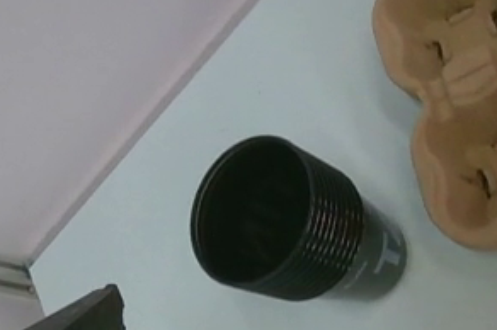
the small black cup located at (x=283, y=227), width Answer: 0.082 m
